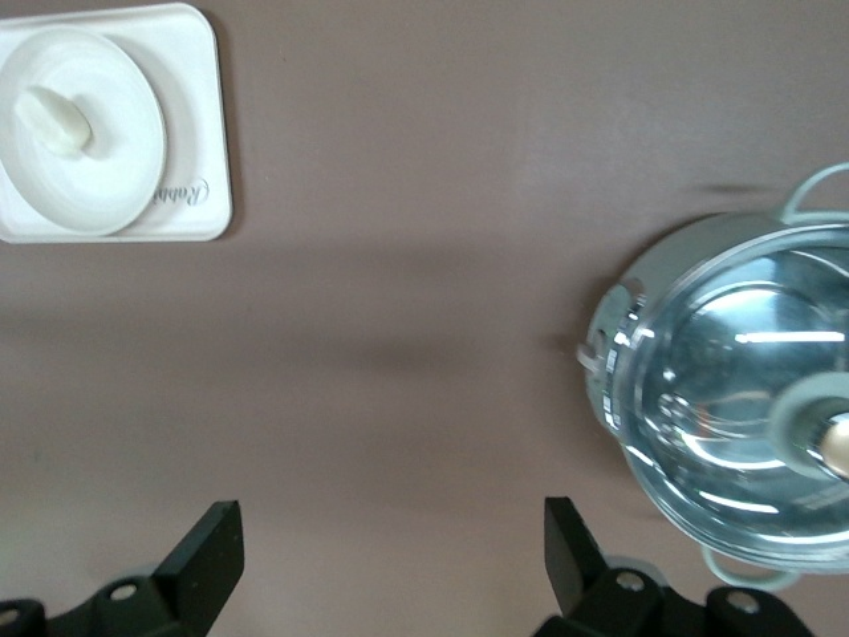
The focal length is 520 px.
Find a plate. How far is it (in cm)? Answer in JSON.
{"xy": [93, 193], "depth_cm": 54.5}
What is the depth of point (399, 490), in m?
0.56
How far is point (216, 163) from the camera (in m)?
0.51
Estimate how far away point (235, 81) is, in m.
0.49
